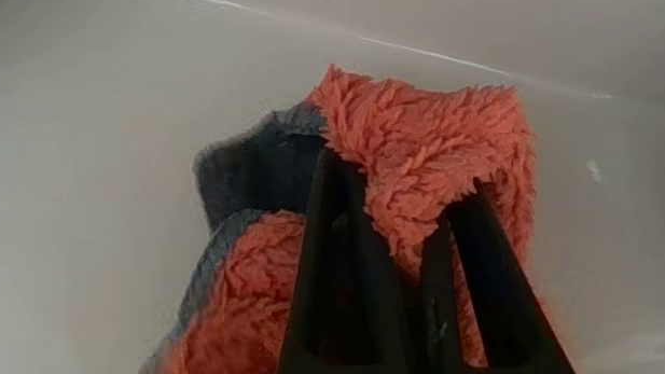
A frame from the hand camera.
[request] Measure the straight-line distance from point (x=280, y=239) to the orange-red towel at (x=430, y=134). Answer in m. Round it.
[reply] 0.03 m
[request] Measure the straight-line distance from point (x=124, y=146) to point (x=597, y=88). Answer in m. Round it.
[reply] 0.13 m
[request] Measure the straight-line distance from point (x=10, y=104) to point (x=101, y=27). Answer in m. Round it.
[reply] 0.03 m
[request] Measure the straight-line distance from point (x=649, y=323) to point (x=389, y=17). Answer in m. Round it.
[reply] 0.10 m
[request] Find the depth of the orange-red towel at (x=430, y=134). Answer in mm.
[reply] 121 mm
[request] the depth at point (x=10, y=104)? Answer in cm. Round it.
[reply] 17 cm
